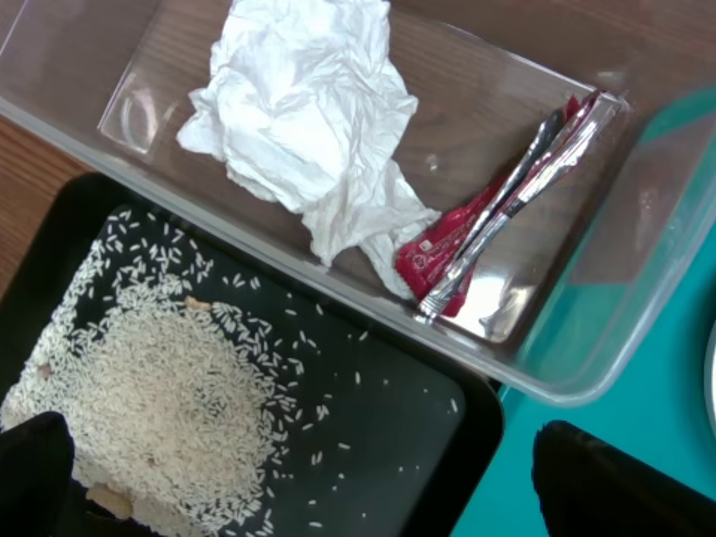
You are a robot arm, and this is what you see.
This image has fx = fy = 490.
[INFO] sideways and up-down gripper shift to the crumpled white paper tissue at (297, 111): left by 0.4 cm, then up by 3.3 cm
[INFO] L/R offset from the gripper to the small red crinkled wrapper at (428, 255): right by 6.7 cm
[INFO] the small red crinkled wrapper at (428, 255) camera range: 26.1 cm
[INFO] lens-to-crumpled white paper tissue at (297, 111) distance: 26.8 cm
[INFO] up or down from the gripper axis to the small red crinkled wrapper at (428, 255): down
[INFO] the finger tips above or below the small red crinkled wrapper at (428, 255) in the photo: below
